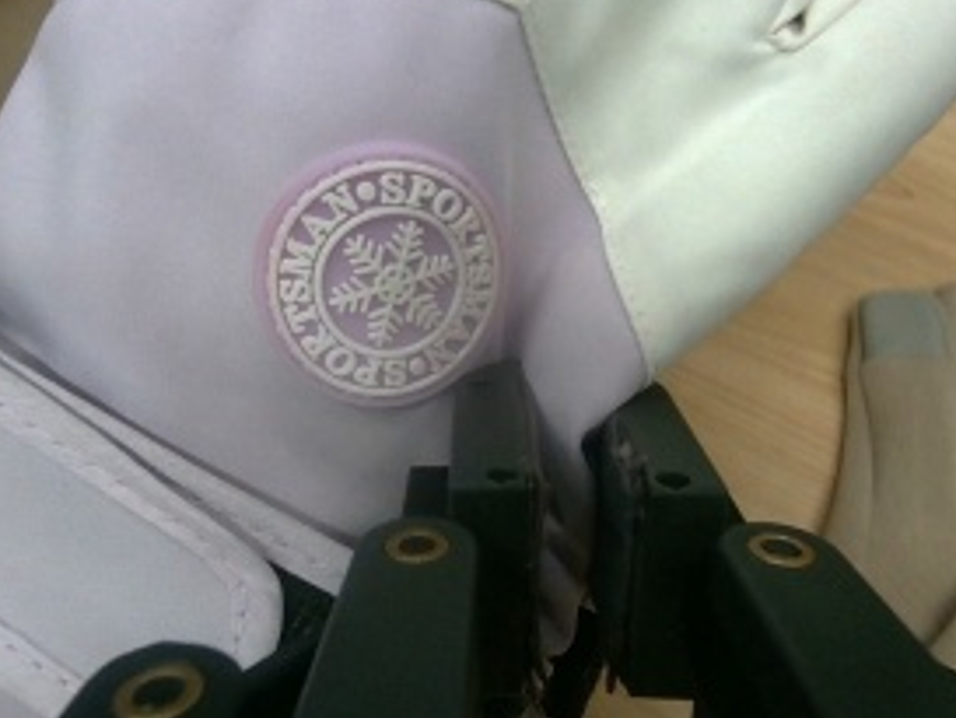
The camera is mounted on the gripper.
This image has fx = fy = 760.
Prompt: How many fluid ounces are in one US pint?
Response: 16 fluid ounces

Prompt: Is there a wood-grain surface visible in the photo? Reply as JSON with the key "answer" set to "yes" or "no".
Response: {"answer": "yes"}

Prompt: Teleop here, how wide is the round lilac badge at column 386, row 274 so I can set the jaws? Round it.
Response: 0.03 meters

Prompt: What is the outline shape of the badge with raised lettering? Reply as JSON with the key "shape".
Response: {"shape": "circle"}

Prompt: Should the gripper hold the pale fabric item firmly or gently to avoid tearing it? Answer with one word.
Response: Gently

